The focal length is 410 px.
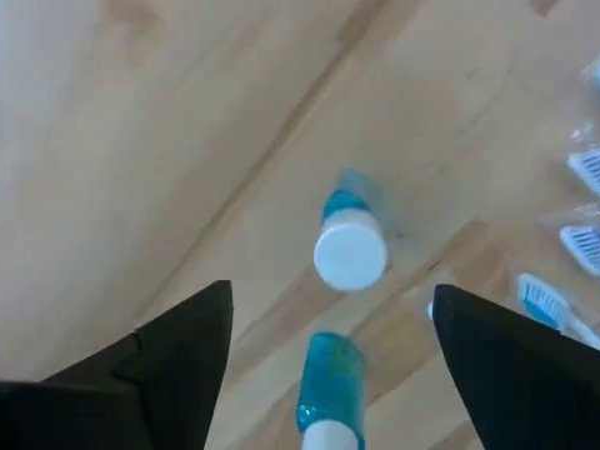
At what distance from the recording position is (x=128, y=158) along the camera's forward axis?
22.5cm

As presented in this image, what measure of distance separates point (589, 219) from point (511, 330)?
6.26 inches

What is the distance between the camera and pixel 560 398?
0.205 feet

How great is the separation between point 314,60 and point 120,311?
0.189m

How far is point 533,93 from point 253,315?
7.36 inches

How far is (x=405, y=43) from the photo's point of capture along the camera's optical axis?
7.48 inches

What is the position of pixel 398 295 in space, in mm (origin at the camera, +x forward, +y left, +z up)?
(226, -55, -39)

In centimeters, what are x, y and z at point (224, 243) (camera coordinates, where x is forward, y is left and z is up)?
(23.2, 4.3, -1.0)

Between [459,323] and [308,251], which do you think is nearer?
[459,323]

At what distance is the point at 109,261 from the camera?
243mm

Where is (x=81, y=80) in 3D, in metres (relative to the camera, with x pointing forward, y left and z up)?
(0.217, 0.118, 0.078)

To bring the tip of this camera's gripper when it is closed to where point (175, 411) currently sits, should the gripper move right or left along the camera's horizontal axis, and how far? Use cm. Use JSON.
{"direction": "left", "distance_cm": 3.1}

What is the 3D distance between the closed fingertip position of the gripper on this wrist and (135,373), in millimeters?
60

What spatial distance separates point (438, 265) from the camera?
218 mm

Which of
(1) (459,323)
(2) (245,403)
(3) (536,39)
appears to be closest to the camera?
(1) (459,323)

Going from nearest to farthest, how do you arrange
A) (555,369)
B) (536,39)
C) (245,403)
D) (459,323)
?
(555,369) → (459,323) → (536,39) → (245,403)

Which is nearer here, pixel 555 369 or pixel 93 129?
pixel 555 369

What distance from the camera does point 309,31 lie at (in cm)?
19.4

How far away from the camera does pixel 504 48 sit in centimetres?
18.4

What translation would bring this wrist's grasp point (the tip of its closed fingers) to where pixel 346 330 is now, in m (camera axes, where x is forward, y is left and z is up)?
(0.127, -0.018, -0.042)

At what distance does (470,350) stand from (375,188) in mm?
133

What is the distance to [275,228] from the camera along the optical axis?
22.6 cm

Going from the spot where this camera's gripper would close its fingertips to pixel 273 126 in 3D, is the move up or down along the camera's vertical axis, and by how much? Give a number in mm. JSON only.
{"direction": "up", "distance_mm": 71}

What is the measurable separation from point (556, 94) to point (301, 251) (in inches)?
5.72

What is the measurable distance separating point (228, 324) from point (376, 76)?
0.145 meters

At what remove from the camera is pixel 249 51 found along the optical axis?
20.1 centimetres
